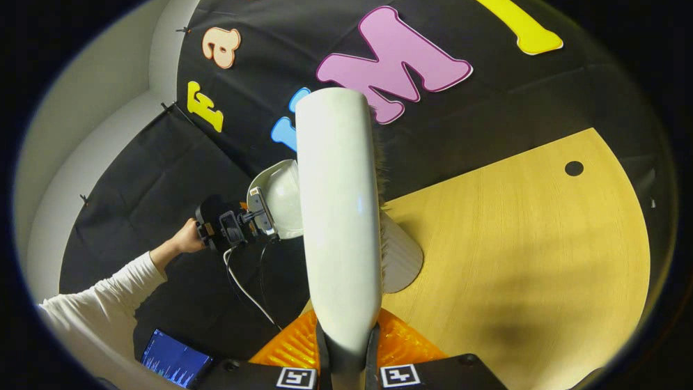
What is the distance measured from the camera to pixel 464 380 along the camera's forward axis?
0.142 ft

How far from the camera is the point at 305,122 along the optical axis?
9.7 cm

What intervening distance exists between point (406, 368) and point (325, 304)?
0.047 metres

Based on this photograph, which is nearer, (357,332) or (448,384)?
(448,384)

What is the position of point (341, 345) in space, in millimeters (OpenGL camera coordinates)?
(-1, -80, -86)

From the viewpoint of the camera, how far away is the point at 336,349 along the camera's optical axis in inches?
3.41

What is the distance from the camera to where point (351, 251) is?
89 mm

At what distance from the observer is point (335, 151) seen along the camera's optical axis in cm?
9.2

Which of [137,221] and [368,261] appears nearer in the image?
[368,261]

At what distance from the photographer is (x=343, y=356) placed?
86 mm

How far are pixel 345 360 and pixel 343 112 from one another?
133mm

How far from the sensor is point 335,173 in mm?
91

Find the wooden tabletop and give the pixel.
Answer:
(520, 253)

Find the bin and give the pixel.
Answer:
[400,256]

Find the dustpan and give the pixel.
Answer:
(280, 197)

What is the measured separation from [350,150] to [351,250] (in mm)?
46

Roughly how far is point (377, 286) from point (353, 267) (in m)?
0.016

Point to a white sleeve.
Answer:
(102, 294)

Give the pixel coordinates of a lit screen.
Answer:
[172, 359]

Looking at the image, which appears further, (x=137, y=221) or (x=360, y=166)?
(x=137, y=221)

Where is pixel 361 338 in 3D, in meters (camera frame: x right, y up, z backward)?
(0.008, -0.075, -0.087)

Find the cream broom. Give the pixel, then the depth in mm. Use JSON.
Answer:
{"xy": [339, 211], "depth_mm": 90}

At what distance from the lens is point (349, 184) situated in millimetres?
91
